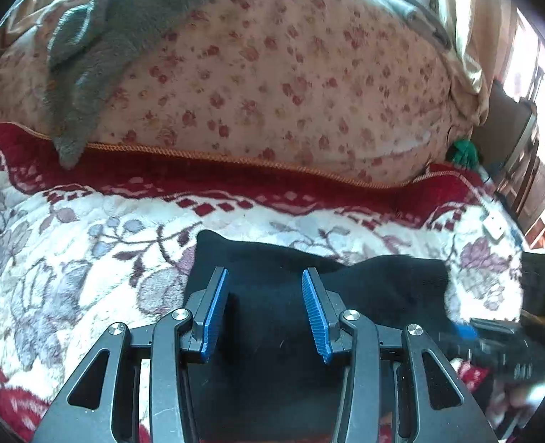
Estimate, in the real 3D scene, the distance from the spot at column 266, row 402 to the spot at column 230, row 136. (Unit: cm) Just the number.
38.4

Tell me the distance between the spot at column 362, row 351 and the spot at column 320, row 211. (Unit: cm) Just the number.
30.0

Tell me the distance from the camera to the spot at column 189, row 170. (Unit: cm) Just the number.
35.8

Could you estimate how far the spot at column 147, row 75 is from the camera? (Unit: cm) Just the number.
29.5

